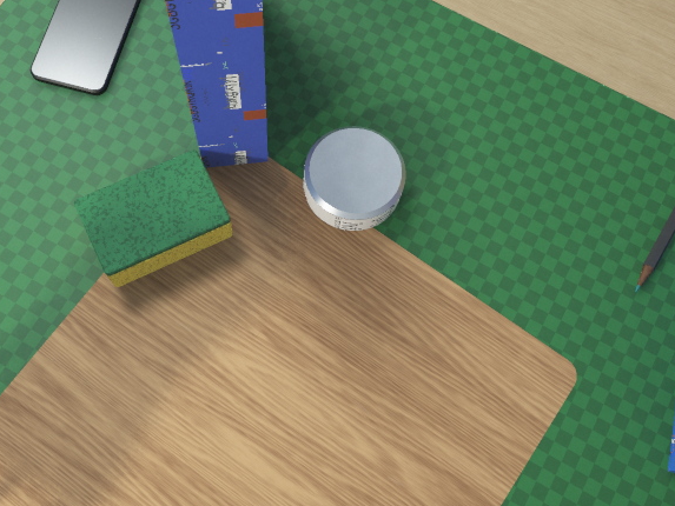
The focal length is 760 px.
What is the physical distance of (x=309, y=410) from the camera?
0.605m

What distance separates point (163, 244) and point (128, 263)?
0.030m

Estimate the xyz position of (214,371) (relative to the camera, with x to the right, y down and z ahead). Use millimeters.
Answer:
(-99, 95, 609)

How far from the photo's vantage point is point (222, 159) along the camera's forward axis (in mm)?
652

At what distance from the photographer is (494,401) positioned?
61.8 cm

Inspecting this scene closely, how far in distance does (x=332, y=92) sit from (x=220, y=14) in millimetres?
243

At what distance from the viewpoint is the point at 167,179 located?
615 millimetres

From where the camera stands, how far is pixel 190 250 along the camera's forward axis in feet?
2.052

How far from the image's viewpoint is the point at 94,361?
23.81 inches

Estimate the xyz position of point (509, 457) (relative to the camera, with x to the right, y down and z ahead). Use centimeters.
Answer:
(13.6, 16.2, 60.6)

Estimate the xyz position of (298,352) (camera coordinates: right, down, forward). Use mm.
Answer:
(-32, 81, 619)

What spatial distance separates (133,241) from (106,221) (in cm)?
2.8

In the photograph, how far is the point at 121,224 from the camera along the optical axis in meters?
0.601

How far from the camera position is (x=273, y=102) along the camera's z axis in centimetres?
68.9

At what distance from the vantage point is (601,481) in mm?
605

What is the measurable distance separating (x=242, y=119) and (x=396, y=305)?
198 millimetres
